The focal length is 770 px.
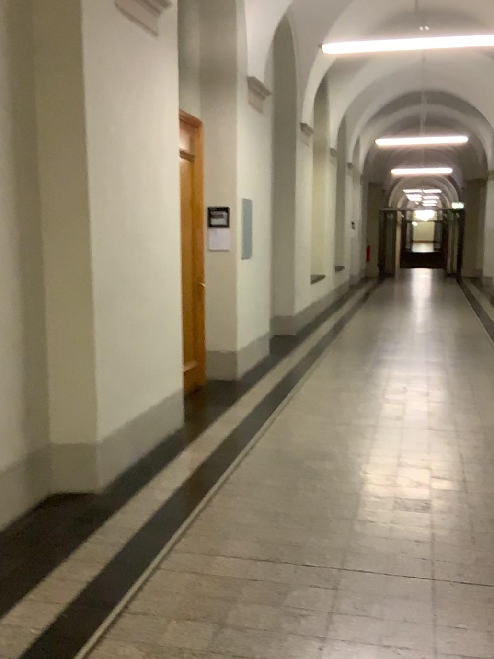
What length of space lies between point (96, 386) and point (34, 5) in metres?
2.08

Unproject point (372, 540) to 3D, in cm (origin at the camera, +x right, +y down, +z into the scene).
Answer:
(61, 103, 373)

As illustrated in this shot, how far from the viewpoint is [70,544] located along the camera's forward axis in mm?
3699

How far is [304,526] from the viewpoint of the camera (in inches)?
154

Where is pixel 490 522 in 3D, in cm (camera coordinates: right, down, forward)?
(125, 99, 394)

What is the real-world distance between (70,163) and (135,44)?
118 centimetres

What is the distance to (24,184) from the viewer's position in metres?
4.08

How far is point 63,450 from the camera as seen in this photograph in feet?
14.4

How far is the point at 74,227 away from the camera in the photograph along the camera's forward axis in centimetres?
425

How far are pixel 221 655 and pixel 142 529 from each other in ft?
4.05

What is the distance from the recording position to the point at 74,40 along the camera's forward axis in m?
4.10

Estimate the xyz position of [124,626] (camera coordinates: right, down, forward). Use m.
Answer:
(-0.47, 1.14, 2.91)

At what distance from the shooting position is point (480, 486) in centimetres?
446

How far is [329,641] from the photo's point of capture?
282 cm

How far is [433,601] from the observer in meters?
3.12
